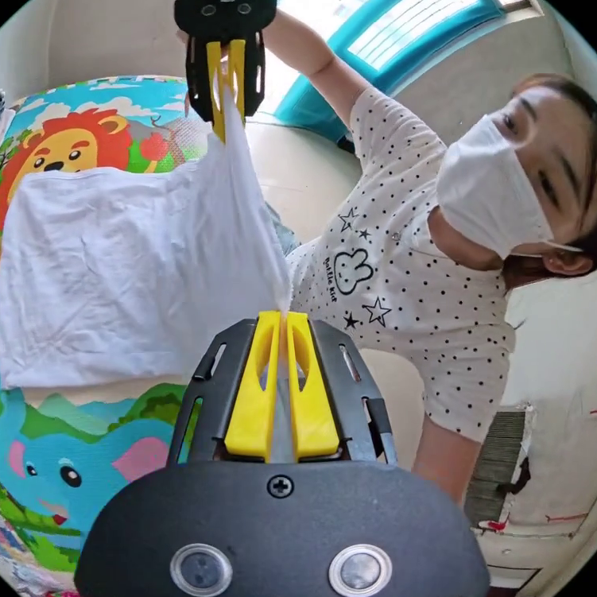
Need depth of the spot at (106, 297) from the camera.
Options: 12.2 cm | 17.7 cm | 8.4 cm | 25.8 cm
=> 25.8 cm
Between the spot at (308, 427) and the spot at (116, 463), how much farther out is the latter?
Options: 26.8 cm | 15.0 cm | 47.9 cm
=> 15.0 cm
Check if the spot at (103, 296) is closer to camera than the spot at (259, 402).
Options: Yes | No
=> No
